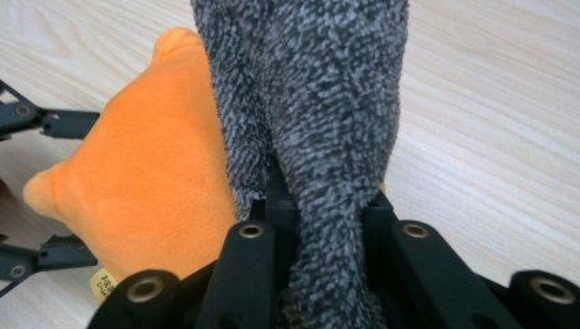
How far away does the spot at <354, 147> sit from the point where this was shot in millimetres? Number only.
72
So which is further, the spot at <38, 192> or the spot at <89, 298>?
spot at <89, 298>
Based on this photo, what's the distance between the spot at <89, 298> and the spot at <230, 50> in millimetres? Number only.
177
Estimate the distance between the camera and the spot at <230, 50>. (Unit: millimetres) Number only.
82
So which is further, the spot at <125, 181> or the spot at <551, 284>?
spot at <125, 181>
Let me know the depth of the spot at <550, 166>. (Unit: millimetres) Number only.
196
